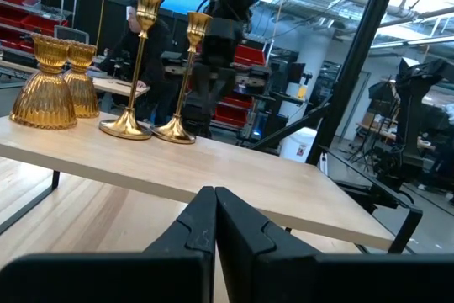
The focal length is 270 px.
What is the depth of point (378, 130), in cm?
445.2
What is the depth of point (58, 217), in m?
0.39
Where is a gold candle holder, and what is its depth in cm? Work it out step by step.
Pixel: (43, 108)
Opposite edges: (40, 128), (65, 41)
Span in pixels = sqrt((65 - 40)^2 + (128 - 41)^2) = 91 px
Actual span: about 9.8 cm
Distance from the camera = focal length * actual span / span in pixels = 270 * 9.8 / 91 = 29.1 cm
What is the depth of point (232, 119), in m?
4.80
